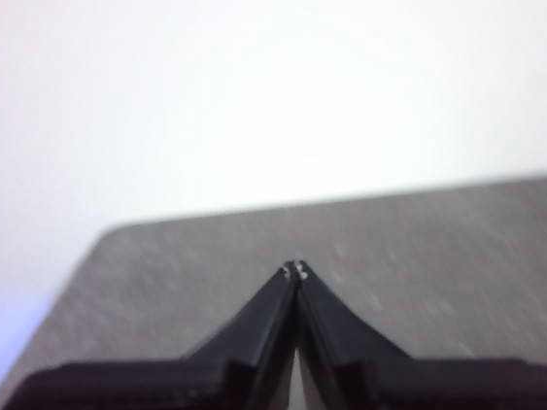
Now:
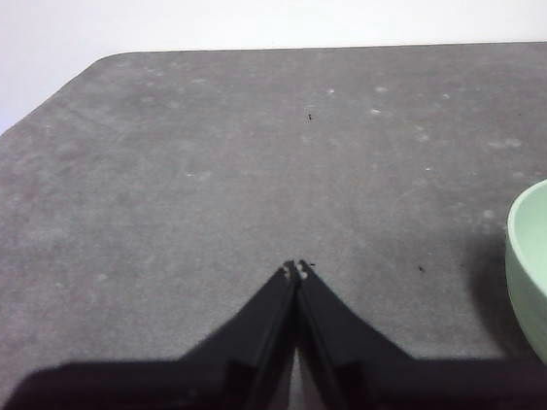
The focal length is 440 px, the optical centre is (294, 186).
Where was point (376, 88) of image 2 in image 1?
[337, 250]
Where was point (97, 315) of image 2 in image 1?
out of view
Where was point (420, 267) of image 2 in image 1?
out of view
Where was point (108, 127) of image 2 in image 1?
[121, 318]
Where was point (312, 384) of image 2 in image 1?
on the gripper
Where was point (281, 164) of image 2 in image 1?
hidden
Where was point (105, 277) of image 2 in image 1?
out of view
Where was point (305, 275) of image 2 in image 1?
on the gripper
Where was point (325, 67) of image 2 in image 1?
[294, 228]
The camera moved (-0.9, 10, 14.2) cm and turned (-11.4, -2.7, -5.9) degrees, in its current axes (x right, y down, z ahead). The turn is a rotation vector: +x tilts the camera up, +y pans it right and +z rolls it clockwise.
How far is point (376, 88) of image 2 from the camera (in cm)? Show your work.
Same point in image 1: (337, 250)
Lens distortion: small
Without the rotation = (337, 250) rotated by (11.4, 2.7, 5.9) degrees = (355, 167)
Parallax in y = 167 - 88 = 79 px
Pixels from centre = 167 - 186 = -19 px
Depth = (focal length * move down - pixels from centre * move ahead) / parallax = (440 * 10 - (-19) * 14.2) / 79 = (4400 - (-269.8)) / 79 = 4669.8 / 79 = 59.1 cm
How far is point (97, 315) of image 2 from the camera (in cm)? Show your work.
Same point in image 1: out of view, so can't triangulate
Depth by eye ≈ 27.2 cm
